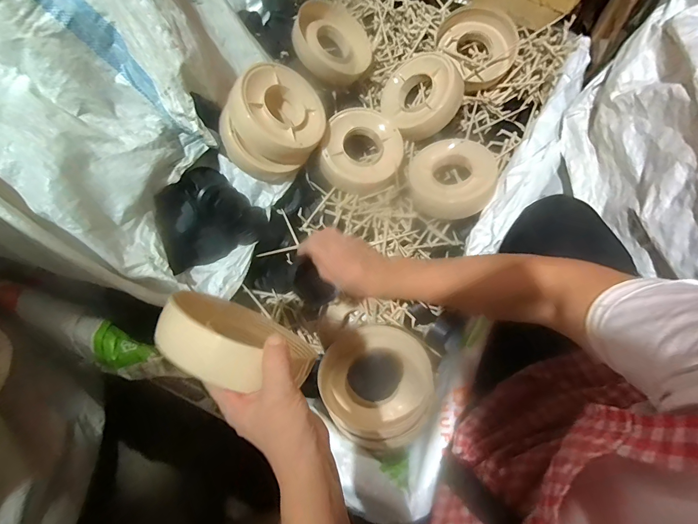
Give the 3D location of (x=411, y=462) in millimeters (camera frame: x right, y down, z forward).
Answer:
(90, 286, 514)

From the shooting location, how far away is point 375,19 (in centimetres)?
74.9

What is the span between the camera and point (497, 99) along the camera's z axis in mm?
739

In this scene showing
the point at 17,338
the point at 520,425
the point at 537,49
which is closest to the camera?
the point at 520,425

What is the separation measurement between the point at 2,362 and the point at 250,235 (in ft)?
1.166

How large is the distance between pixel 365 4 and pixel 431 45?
16.7cm

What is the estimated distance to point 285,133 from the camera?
57.6cm

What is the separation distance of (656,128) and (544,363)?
362 millimetres

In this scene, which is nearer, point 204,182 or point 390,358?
point 390,358

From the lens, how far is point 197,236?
0.647m

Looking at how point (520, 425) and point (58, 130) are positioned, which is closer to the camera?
point (520, 425)

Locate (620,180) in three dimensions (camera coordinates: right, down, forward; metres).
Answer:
(0.416, -0.125, 0.551)

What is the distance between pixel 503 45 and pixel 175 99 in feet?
2.060

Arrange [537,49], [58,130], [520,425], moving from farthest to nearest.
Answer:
[537,49]
[58,130]
[520,425]

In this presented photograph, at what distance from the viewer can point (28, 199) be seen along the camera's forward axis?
0.456m

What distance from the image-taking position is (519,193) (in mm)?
586

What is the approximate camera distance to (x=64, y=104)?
0.492 metres

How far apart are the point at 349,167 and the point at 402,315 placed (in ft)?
0.916

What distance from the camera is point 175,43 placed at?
1.558 feet

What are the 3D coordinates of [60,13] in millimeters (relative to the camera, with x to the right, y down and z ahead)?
(-374, -321, 466)

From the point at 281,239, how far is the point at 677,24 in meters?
0.651

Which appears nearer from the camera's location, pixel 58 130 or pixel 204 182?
pixel 58 130

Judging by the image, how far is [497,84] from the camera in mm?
723
